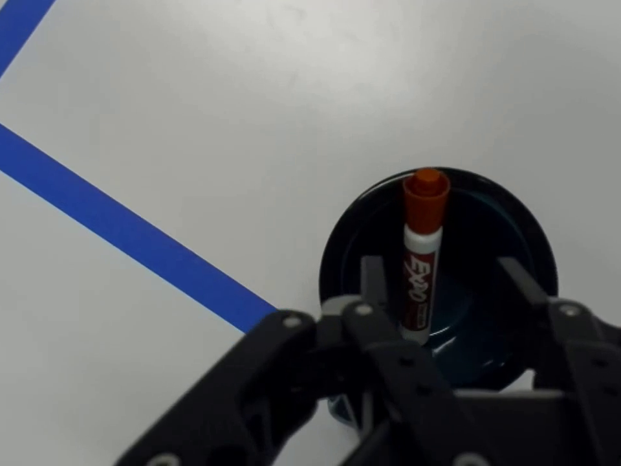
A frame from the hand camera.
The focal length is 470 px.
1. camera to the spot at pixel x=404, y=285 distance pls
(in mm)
about 230 mm
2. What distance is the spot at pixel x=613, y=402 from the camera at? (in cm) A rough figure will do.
about 8 cm
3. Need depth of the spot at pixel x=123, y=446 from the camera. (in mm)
about 300 mm
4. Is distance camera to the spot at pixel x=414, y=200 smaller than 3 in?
no
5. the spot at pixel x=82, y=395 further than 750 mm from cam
no
